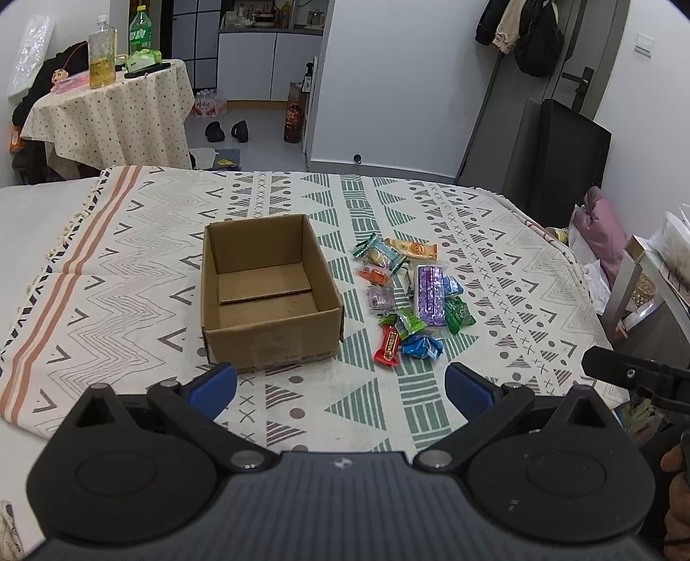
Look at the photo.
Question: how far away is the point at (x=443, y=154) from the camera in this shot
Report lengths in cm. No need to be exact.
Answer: 175

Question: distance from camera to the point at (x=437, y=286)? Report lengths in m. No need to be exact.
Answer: 0.48

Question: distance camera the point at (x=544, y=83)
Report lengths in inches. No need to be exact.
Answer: 40

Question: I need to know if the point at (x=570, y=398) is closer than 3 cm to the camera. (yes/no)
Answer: no

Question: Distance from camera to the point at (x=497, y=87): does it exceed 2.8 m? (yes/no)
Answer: no

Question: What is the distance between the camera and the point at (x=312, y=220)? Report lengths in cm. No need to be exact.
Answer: 65

